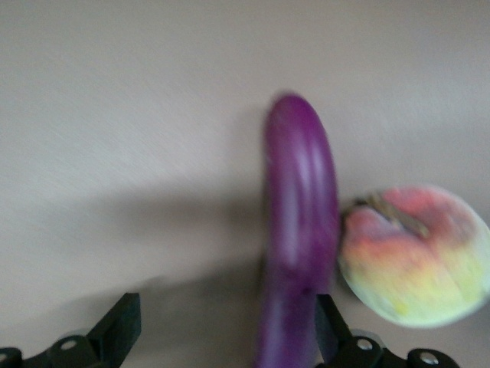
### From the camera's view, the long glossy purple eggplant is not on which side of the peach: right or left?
right

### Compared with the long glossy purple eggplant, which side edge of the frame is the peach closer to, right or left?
right

